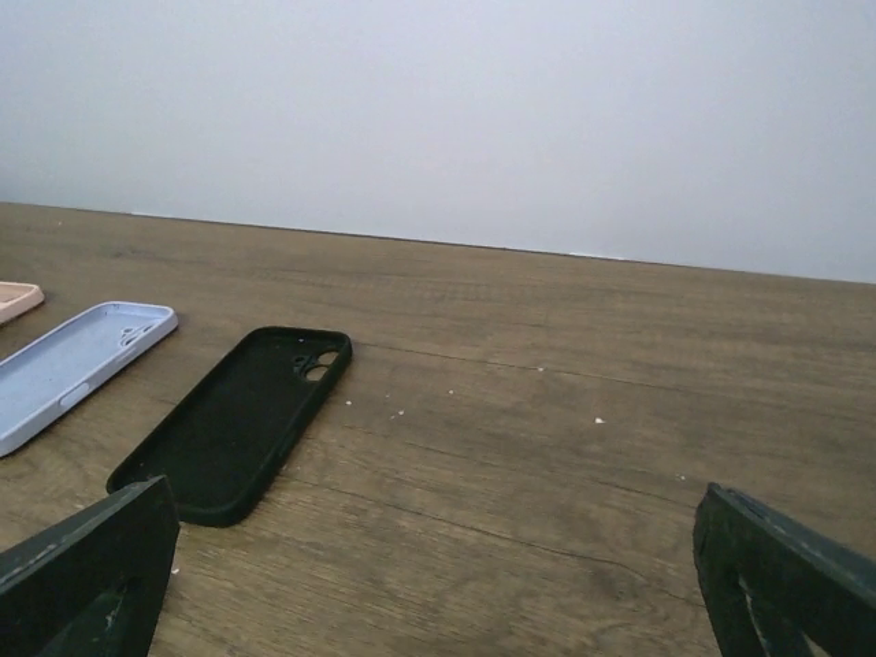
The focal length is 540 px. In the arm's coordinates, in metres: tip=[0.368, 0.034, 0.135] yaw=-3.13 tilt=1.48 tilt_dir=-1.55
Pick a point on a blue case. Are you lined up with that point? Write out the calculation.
Blue case: pixel (47, 377)
Going straight down, the gripper lands: below the image
Error right in the image ≈ -0.264 m
Error up in the image ≈ 0.213 m
Image right, in the arm's axes = (cos(yaw), sin(yaw)) = (cos(-3.13), sin(-3.13)) = (-1.000, -0.012)
Image up, in the arm's axes = (-sin(yaw), cos(yaw)) = (0.012, -1.000)
Move = error right × image right + error up × image up = -0.264 × (-1.000, -0.012) + 0.213 × (0.012, -1.000) = (0.267, -0.210) m
Goal = tip + move = (0.368, 0.034) + (0.267, -0.210) = (0.635, -0.176) m
Length of the move = √(0.267² + (-0.210)²) = 0.340 m
Lined up (within 0.02 m)? 0.340 ≥ 0.02, so no
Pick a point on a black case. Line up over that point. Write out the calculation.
Black case: pixel (221, 448)
Going straight down, the gripper lands: below the image
Error right in the image ≈ -0.122 m
Error up in the image ≈ 0.145 m
Image right, in the arm's axes = (cos(yaw), sin(yaw)) = (cos(-3.13), sin(-3.13)) = (-1.000, -0.012)
Image up, in the arm's axes = (-sin(yaw), cos(yaw)) = (0.012, -1.000)
Move = error right × image right + error up × image up = -0.122 × (-1.000, -0.012) + 0.145 × (0.012, -1.000) = (0.124, -0.144) m
Goal = tip + move = (0.368, 0.034) + (0.124, -0.144) = (0.492, -0.110) m
Length of the move = √(0.124² + (-0.144)²) = 0.190 m
Lined up to begin with (within 0.02 m)? 0.190 ≥ 0.02, so no
